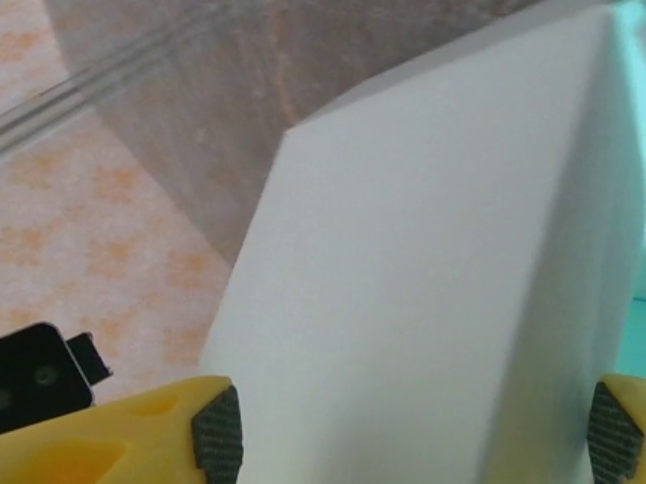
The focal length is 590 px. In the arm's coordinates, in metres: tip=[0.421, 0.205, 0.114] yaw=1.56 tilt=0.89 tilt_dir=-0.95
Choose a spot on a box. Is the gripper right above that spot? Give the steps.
Box: pixel (434, 276)
Going straight down, the gripper lands at: (412, 400)
Offset right in the image ≈ -0.011 m, ignoring height (the point only appears right of the landing spot because of the viewpoint)
Offset up in the image ≈ 0.004 m
Image right, in the arm's axes = (cos(yaw), sin(yaw)) = (cos(1.56), sin(1.56)) = (0.011, 1.000)
Image up, in the arm's axes = (-sin(yaw), cos(yaw)) = (-1.000, 0.011)
Move = offset right × image right + offset up × image up = -0.011 × (0.011, 1.000) + 0.004 × (-1.000, 0.011) = (-0.004, -0.011) m
Target = tip + move = (0.421, 0.205) + (-0.004, -0.011) = (0.417, 0.194) m
Distance to move = √((-0.004)² + (-0.011)²) = 0.012 m
Lined up (within 0.02 m)? 0.012 < 0.02, so yes
